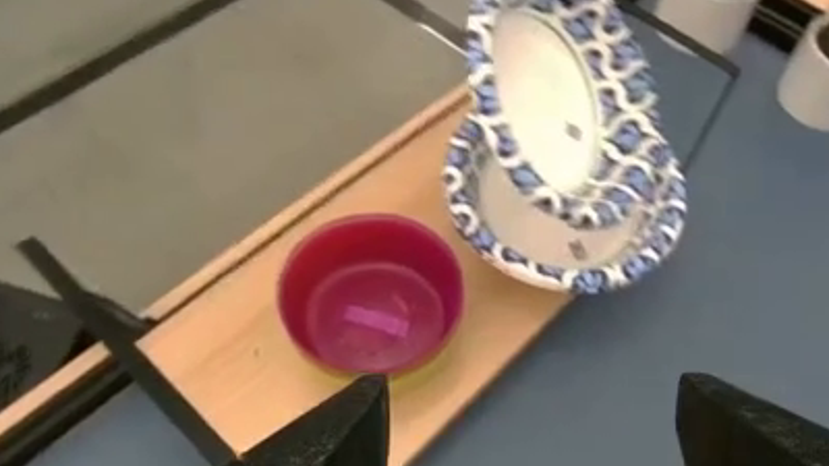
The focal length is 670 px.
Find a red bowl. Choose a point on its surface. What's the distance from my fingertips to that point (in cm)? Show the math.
Where the fingertips would meet: at (536, 405), depth: about 11.0 cm
Red bowl: at (369, 303), depth: about 46.1 cm
Ahead = object depth - fingertip depth = 46.1 - 11.0 = 35.1 cm
Right of the fingertips: about -8.2 cm
Down from the fingertips: about -0.9 cm
Straight-line distance = sqrt(ahead^2 + right^2 + down^2) = sqrt(35.1^2 + (-8.2)^2 + (-0.9)^2) = 36.1 cm
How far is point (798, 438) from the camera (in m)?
0.08
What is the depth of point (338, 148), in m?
1.63
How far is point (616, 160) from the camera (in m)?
0.50
